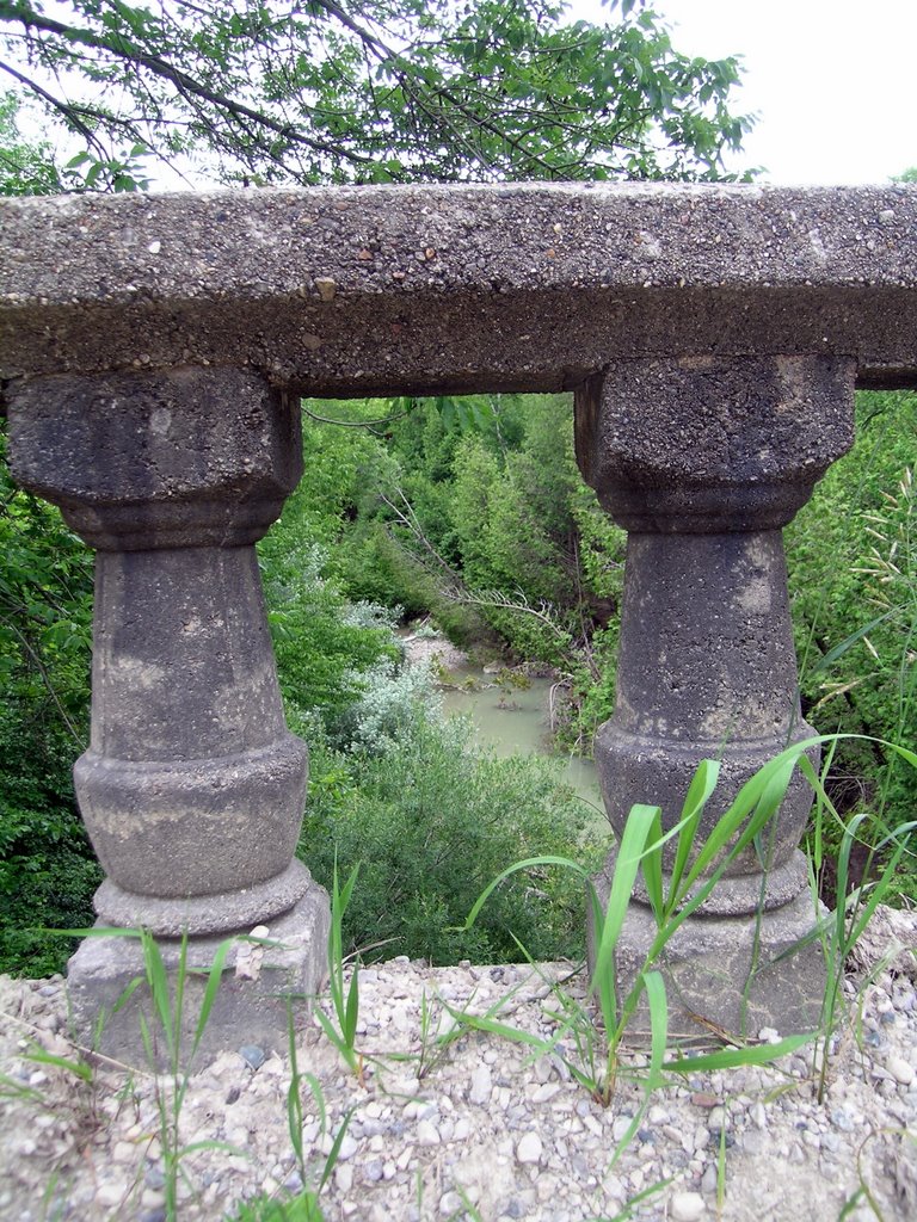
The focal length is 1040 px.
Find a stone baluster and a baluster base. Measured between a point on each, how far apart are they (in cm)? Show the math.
Stone baluster: pixel (182, 680), depth ≈ 81.6 cm
Baluster base: pixel (232, 1003), depth ≈ 83.0 cm
Offset in the image plane ≈ 26.1 cm
Depth offset = 83.0 - 81.6 = 1.4 cm
Distance = √(offset in the image plane² + depth offset²) = √(26.1² + 1.4²) = 26.1 cm
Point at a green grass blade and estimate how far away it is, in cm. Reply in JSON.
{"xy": [625, 875], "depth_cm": 66.7}
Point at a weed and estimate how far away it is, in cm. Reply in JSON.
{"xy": [338, 981], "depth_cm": 78.3}
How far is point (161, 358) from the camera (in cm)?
76.4
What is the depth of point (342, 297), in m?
0.730
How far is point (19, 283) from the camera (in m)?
0.707
